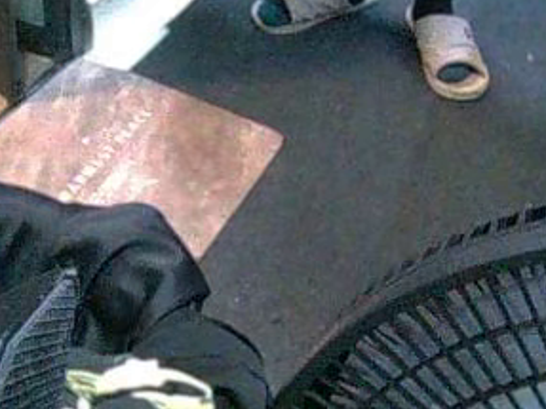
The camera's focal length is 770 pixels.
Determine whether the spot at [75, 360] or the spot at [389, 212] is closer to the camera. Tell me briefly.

The spot at [75, 360] is closer.

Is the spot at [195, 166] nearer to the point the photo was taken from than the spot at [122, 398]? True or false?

False

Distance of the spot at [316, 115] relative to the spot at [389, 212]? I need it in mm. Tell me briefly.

Roughly 200 mm in a straight line.

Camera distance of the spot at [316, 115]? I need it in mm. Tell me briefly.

It's about 1148 mm away.

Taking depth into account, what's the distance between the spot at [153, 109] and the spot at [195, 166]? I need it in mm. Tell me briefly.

Roughly 125 mm in a straight line.

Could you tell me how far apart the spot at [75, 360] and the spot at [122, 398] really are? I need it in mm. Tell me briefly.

Best guess: 26 mm.

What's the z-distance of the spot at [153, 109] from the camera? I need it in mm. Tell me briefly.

Maybe 1113 mm.

